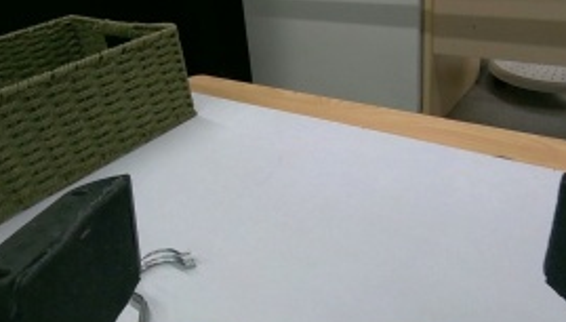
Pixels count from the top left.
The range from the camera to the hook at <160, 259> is 0.375 m.
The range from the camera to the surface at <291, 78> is 1.887 m.
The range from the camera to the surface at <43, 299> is 0.065 m.
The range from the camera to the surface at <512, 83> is 1.797 m.
